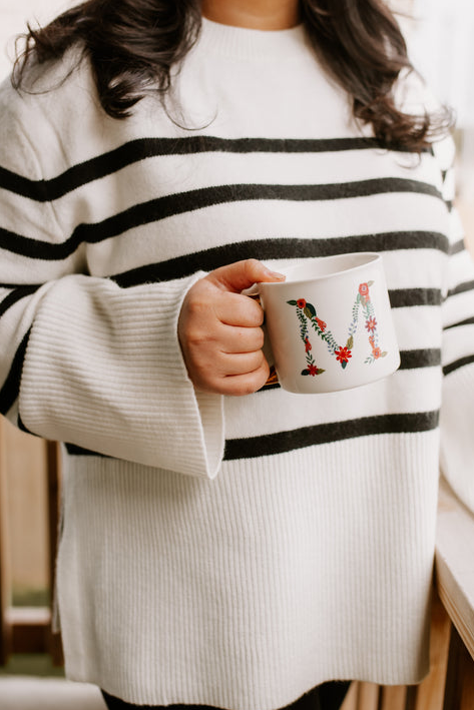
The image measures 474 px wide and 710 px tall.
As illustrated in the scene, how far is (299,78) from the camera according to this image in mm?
753

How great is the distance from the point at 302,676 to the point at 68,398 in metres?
0.39

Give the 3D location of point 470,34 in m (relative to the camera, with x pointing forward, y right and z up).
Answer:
(2.10, 0.73, 1.00)

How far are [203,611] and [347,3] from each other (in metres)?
0.73

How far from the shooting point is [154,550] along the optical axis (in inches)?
27.2

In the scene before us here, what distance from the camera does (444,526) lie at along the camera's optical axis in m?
0.76

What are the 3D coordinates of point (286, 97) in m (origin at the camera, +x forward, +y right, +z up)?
(0.73, 0.05, 0.28)

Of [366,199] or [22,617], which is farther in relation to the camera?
[22,617]

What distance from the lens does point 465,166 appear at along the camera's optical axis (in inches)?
87.2

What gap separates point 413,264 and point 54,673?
1.49 metres

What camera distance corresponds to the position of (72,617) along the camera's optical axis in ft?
2.49

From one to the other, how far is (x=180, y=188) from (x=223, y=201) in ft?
0.14

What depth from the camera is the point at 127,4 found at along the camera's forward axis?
2.38 feet

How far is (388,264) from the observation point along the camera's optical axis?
707 millimetres

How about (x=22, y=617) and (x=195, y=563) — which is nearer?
(x=195, y=563)

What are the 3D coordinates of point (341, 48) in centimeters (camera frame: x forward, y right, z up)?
(80, 12, 36)

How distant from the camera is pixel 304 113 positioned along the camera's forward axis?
0.73 m

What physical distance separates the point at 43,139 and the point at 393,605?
0.62 m

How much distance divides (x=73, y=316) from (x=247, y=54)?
1.14ft

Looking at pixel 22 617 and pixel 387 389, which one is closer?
pixel 387 389

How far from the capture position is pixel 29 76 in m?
0.69
